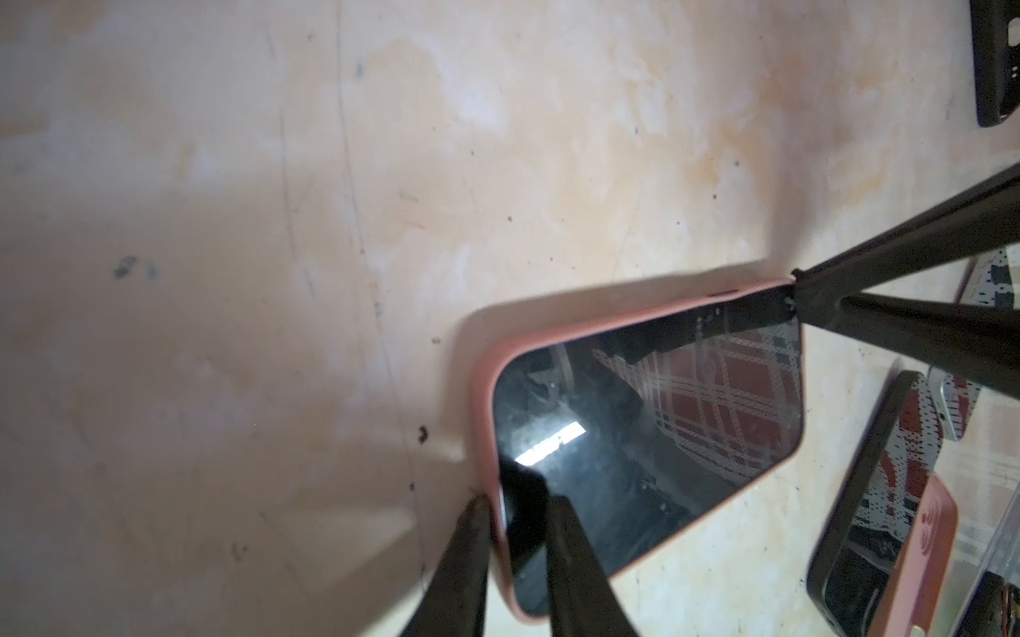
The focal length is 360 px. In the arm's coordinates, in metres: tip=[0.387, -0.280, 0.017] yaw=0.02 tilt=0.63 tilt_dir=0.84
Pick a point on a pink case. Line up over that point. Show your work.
Pink case: at (485, 386)
Spot straight below the gripper: (515, 522)
Offset right in the picture ≈ -0.008 m
Offset up in the picture ≈ 0.035 m
Picture right, in the arm's axes = (cos(yaw), sin(yaw)) = (cos(0.02), sin(0.02)) = (1.000, 0.020)
Picture up, in the arm's axes = (-sin(yaw), cos(yaw)) = (-0.020, 1.000)
Move = offset right × picture right + offset up × picture up = -0.008 × (1.000, 0.020) + 0.035 × (-0.020, 1.000) = (-0.009, 0.035) m
New position = tip + move = (0.387, -0.280) + (-0.009, 0.035) = (0.378, -0.245) m
Length of the move = √((-0.009)² + 0.035²) = 0.036 m
Lined up already (within 0.02 m)? 0.036 ≥ 0.02, so no
